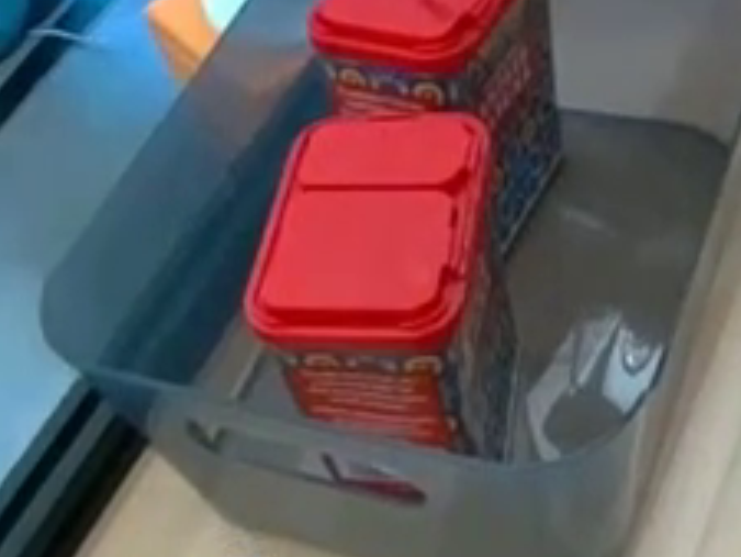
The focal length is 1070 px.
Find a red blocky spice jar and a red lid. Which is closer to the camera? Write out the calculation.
Red blocky spice jar: pixel (429, 24), depth ≈ 26.8 cm
Red lid: pixel (370, 245), depth ≈ 23.1 cm
Depths: 23.1 < 26.8
Closer to the camera: red lid
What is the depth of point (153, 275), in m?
0.271
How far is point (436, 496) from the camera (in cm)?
22.4
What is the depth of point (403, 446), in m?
0.210
